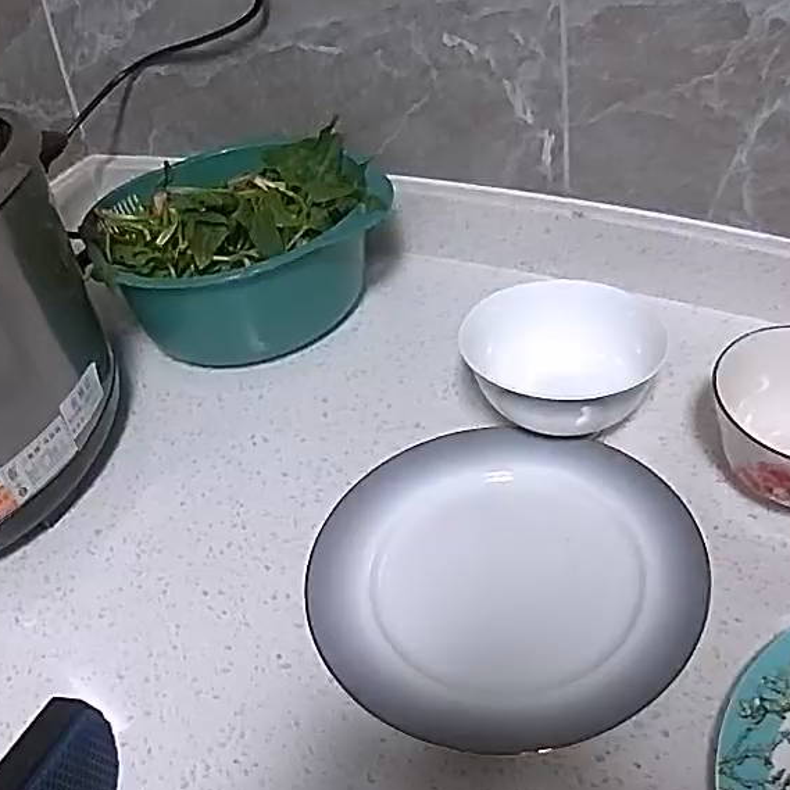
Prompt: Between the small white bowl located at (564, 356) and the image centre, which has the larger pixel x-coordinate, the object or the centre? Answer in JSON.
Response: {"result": "the object"}

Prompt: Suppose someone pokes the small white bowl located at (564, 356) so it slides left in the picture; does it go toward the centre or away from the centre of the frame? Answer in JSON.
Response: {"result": "toward the centre"}

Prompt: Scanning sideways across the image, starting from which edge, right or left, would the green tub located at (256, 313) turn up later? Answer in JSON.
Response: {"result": "right"}

